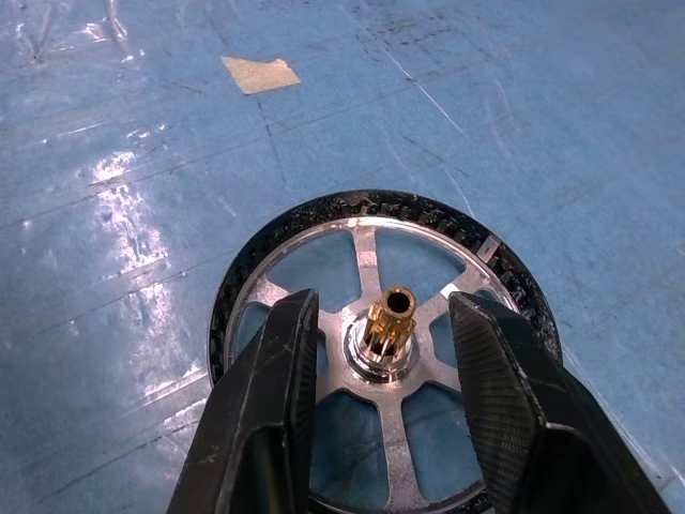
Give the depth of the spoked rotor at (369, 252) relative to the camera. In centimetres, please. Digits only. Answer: 12.6
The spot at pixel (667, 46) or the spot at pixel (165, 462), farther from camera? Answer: spot at pixel (667, 46)
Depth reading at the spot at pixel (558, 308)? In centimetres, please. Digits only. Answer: 13.2
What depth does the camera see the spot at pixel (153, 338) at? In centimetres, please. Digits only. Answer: 11.6
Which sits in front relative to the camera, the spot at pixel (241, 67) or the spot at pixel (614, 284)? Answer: spot at pixel (614, 284)
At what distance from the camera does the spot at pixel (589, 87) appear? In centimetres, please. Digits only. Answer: 19.6
